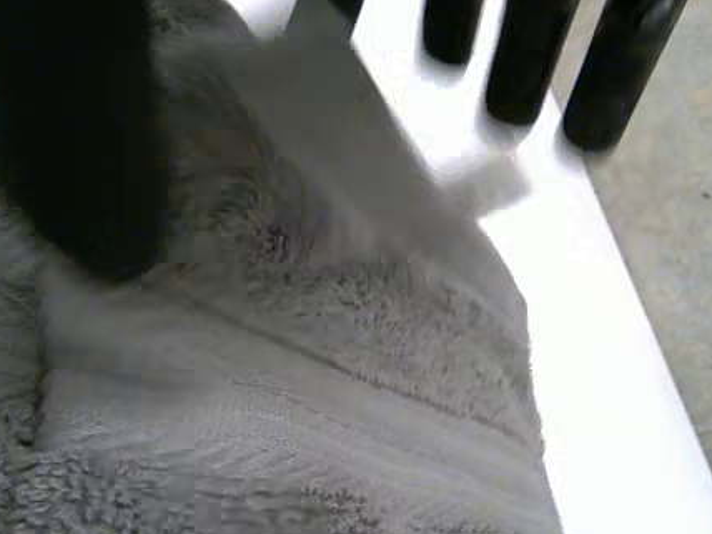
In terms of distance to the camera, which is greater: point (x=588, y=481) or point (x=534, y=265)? point (x=534, y=265)
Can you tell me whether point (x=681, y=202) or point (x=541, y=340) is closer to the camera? point (x=541, y=340)
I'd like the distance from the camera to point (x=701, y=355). 62.4 centimeters
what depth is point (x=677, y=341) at 63.9 centimeters
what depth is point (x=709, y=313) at 62.9 centimeters
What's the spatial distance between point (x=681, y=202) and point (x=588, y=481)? 43.5 centimeters
